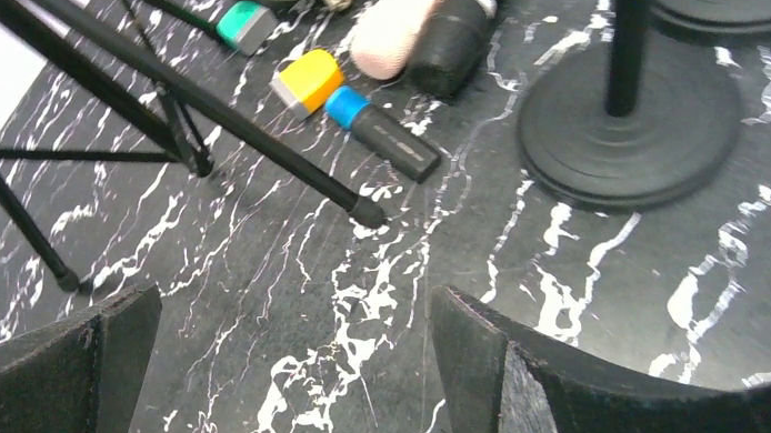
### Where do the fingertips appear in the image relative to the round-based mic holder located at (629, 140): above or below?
below

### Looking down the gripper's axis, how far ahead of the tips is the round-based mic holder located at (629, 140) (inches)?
~5 in

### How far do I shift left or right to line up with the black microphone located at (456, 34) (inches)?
right by 4 in

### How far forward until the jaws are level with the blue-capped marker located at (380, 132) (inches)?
~8 in

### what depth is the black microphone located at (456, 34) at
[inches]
~12 in

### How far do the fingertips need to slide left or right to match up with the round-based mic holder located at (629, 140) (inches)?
right by 7 in

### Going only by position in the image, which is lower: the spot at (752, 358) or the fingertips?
the spot at (752, 358)

